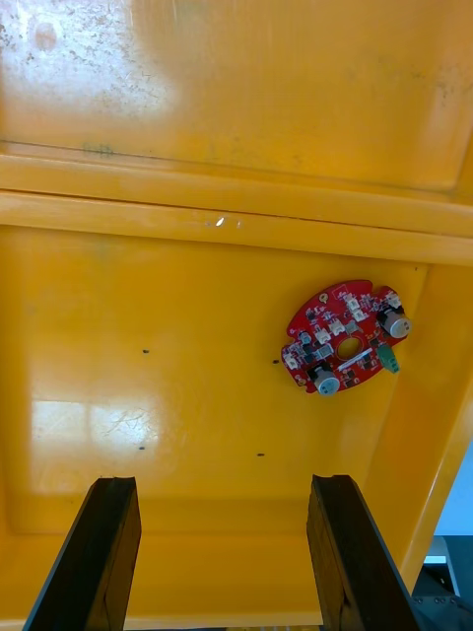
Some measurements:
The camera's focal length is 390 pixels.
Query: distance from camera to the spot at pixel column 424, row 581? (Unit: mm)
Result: 611 mm
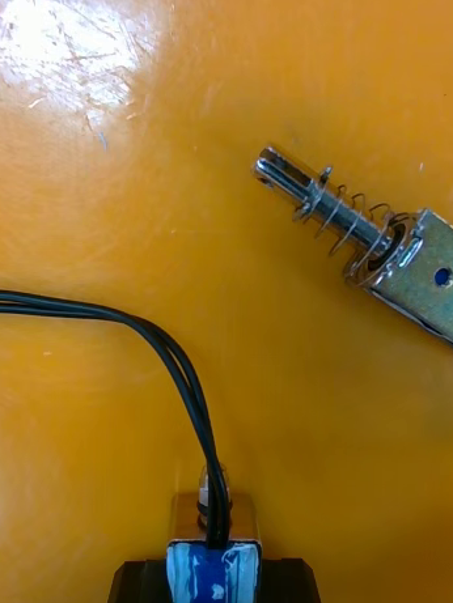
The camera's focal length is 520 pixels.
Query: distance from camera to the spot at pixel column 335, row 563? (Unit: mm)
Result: 102 mm
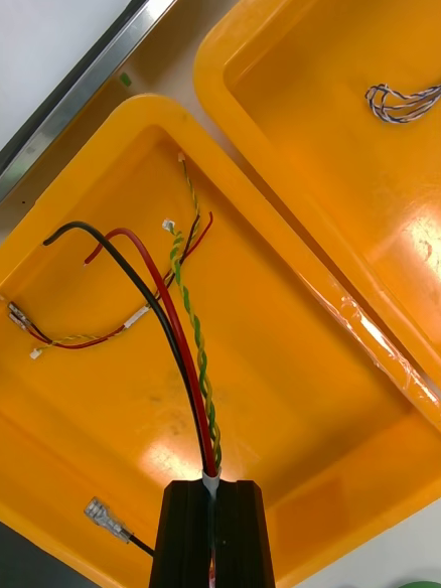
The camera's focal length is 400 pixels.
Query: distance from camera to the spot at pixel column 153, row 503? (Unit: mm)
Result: 376 mm
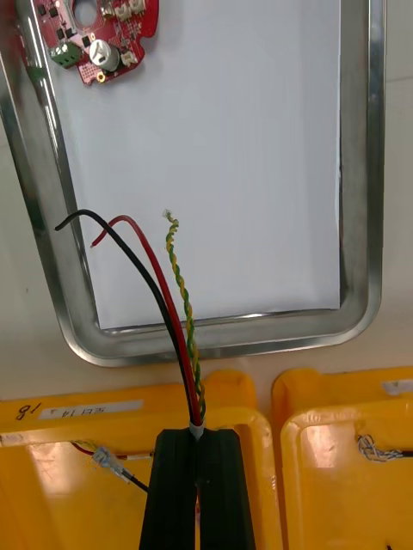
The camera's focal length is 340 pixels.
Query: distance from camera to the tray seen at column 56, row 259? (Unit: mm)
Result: 260 mm
